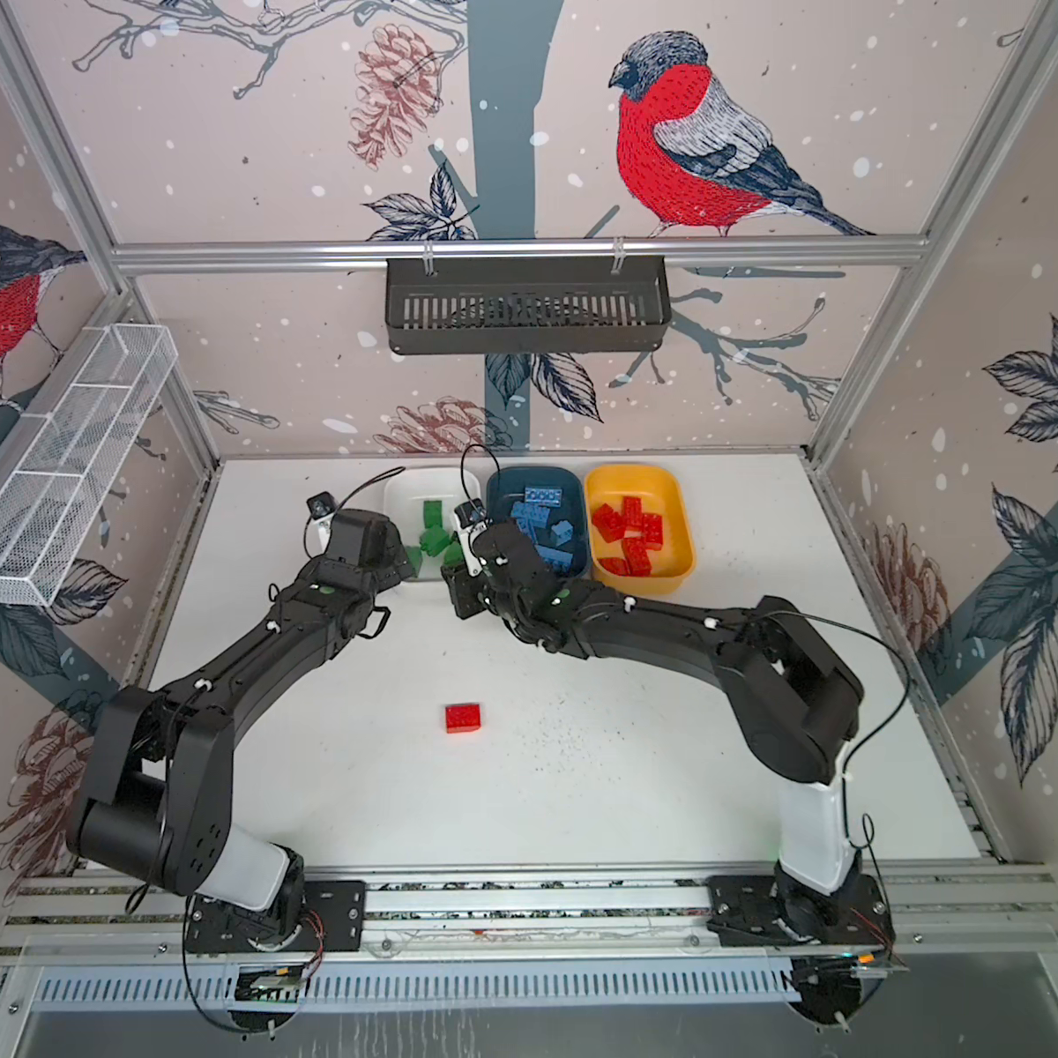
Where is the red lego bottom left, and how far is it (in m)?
(461, 718), 0.893 m
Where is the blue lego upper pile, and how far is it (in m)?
(553, 497), 1.152 m
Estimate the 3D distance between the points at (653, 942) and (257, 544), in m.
0.82
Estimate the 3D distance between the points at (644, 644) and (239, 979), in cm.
59.1
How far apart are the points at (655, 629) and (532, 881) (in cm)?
40.3
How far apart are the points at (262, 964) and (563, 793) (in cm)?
39.9
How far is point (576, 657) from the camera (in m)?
0.69
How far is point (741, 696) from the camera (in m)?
0.51
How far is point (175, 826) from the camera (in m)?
0.43
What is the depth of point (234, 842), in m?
0.55
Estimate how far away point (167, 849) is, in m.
0.43
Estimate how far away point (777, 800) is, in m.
0.60
